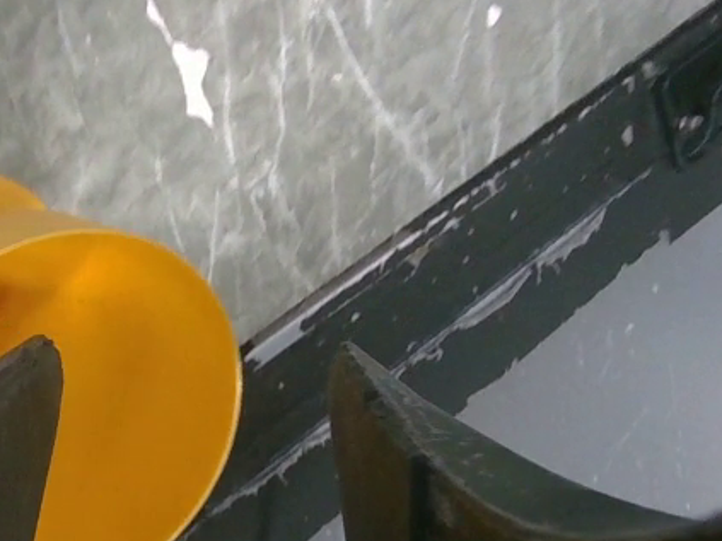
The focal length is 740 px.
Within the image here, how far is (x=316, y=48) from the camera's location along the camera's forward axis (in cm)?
35.0

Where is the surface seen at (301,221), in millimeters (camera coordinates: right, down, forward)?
(-31, -24, 366)

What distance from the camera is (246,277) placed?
1.161 feet

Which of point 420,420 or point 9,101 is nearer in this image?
point 420,420

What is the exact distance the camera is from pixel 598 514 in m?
0.069

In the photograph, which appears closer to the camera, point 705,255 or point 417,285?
point 417,285

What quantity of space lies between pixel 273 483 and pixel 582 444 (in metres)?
0.239

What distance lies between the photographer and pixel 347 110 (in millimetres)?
367

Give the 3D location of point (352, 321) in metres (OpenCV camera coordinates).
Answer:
(-0.006, 0.027, 0.396)

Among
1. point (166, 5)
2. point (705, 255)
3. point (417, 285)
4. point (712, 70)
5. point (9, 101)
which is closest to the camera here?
point (9, 101)

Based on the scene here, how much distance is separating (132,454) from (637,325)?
1.374 feet

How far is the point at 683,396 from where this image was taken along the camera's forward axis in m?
0.583

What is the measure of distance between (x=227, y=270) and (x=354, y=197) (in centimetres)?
7.7

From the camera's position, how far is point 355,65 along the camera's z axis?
1.196 ft

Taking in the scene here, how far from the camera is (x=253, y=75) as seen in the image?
334 mm

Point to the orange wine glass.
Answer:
[99, 357]

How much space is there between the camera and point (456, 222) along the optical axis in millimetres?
424

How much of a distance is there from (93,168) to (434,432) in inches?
9.63
